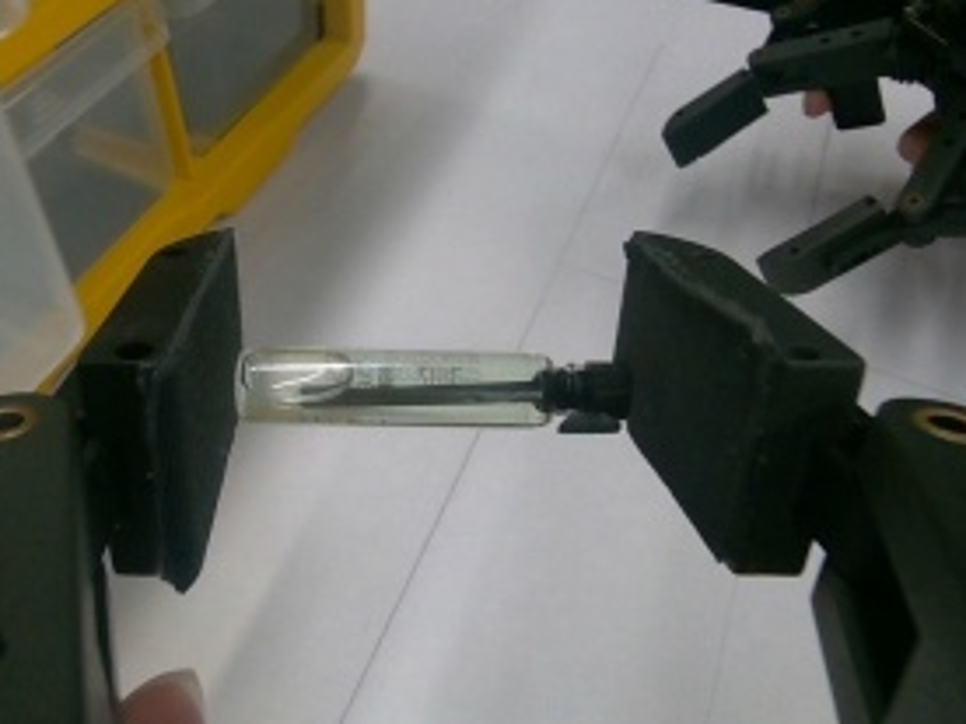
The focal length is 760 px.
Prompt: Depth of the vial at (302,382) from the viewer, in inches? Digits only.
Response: 3.7

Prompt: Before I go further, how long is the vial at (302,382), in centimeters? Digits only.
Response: 3.8

